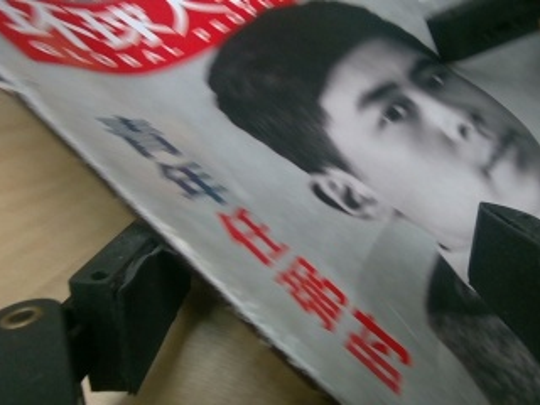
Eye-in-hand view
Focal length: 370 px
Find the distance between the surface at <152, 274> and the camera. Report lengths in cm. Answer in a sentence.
Its depth is about 7.4 cm.
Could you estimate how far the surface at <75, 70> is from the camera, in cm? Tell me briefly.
Maybe 11.2 cm.
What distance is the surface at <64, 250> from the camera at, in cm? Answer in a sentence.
I'd estimate 11.1 cm.
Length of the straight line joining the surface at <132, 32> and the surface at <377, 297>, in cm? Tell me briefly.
Close to 12.3 cm.
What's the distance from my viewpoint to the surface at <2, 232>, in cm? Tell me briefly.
Around 11.2 cm.
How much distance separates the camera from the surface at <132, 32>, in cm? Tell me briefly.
Maybe 13.5 cm.
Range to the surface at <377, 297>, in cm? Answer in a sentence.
The surface at <377, 297> sits about 9.5 cm away.
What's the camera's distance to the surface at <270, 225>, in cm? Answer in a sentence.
The surface at <270, 225> sits about 10.1 cm away.
